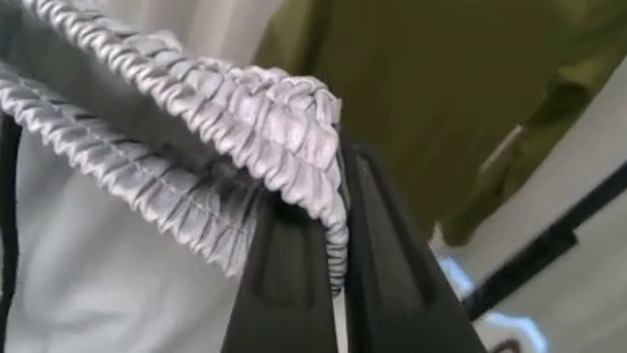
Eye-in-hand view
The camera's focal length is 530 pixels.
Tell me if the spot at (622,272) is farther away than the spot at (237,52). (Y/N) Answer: N.
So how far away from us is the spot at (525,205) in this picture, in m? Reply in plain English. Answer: Estimated at 1.25 m.
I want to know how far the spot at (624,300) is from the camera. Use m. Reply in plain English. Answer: 1.23 m.
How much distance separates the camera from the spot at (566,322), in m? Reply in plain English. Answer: Around 1.36 m.
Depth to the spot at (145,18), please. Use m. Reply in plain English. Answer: Close to 1.43 m.
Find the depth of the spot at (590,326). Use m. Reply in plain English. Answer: 1.31 m or so.
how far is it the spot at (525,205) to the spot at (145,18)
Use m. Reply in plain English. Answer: I get 1.11 m.
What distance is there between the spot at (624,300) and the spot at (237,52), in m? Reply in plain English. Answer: Roughly 1.11 m in a straight line.
